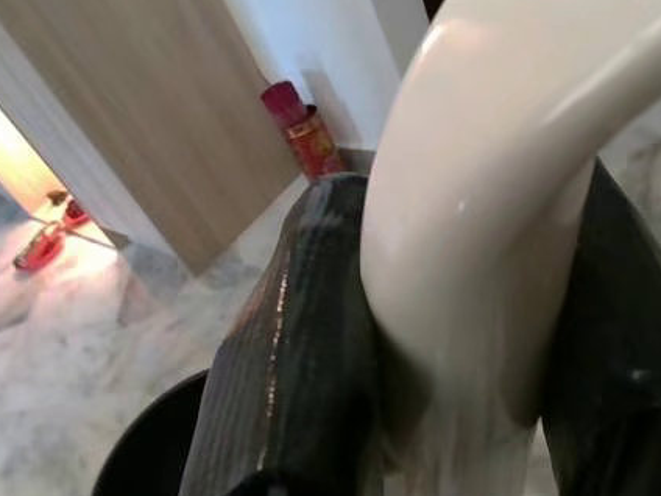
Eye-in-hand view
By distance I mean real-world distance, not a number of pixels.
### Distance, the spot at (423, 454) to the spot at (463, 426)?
roughly 0.007m

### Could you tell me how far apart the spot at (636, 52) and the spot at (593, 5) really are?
roughly 0.007m

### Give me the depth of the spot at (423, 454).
roughly 0.078m

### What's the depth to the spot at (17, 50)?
roughly 1.132m

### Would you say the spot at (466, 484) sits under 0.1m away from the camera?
yep

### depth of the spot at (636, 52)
roughly 0.065m

